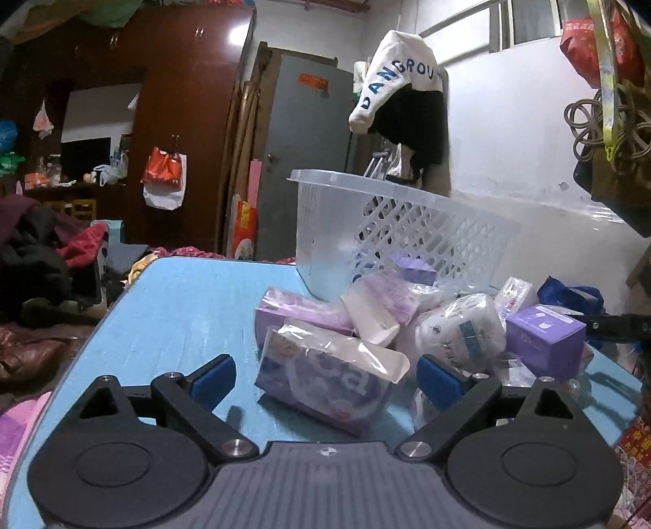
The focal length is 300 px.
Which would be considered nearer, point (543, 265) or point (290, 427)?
point (290, 427)

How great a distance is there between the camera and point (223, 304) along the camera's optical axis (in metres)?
0.270

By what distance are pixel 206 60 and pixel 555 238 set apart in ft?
8.242

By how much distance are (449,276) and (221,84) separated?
2.373m

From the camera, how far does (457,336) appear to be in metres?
0.169

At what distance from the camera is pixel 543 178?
0.755 meters

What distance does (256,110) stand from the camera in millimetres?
2364

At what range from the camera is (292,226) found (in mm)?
2741

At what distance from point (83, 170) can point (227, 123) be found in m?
1.413

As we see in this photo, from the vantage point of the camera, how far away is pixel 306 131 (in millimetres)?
2444

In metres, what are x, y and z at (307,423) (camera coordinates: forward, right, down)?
(0.153, -0.010, 0.072)

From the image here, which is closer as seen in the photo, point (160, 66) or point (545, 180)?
point (545, 180)

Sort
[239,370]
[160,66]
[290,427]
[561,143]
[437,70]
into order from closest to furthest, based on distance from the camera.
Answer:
[290,427]
[239,370]
[561,143]
[437,70]
[160,66]

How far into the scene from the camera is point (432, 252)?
0.315 meters

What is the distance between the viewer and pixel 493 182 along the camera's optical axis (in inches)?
39.00

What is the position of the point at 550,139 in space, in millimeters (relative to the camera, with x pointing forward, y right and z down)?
(699, 730, -493)

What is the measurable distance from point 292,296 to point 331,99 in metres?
2.787

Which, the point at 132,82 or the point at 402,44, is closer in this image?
the point at 402,44

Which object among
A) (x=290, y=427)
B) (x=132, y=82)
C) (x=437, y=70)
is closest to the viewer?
(x=290, y=427)

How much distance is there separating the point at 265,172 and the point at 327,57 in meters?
1.386

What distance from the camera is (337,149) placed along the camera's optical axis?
2.595 m

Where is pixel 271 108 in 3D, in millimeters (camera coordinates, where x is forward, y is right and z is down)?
(2279, -477, -1588)

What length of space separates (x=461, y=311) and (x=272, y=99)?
2737mm
